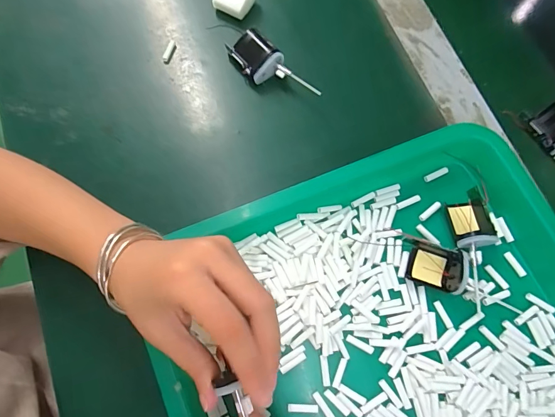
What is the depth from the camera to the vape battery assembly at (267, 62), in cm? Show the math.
Edges: (251, 28), (318, 96)
True size parallel to the image plane ≈ 9.2 cm
Size in pixels = √((318 − 251)² + (96 − 28)²) = 95 px
Focal length ≈ 360 px
Depth = focal length × true size ÷ size in pixels = 360 × 9.2 ÷ 95 = 34.9 cm
